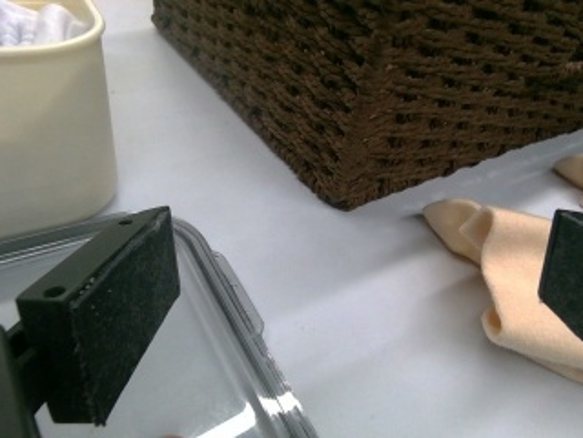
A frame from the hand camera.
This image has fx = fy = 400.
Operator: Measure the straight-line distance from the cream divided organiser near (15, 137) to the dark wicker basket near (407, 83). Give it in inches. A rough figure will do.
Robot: approx 6 inches
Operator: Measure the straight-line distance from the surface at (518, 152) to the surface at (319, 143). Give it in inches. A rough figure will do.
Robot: approx 7 inches
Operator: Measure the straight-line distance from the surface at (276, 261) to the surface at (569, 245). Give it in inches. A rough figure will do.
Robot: approx 5 inches
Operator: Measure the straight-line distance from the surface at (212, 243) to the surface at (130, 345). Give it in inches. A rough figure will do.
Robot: approx 4 inches
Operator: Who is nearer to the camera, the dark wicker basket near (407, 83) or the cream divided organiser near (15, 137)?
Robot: The cream divided organiser is closer to the camera.
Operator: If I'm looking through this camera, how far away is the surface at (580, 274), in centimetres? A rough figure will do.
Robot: Somewhere near 7 centimetres.
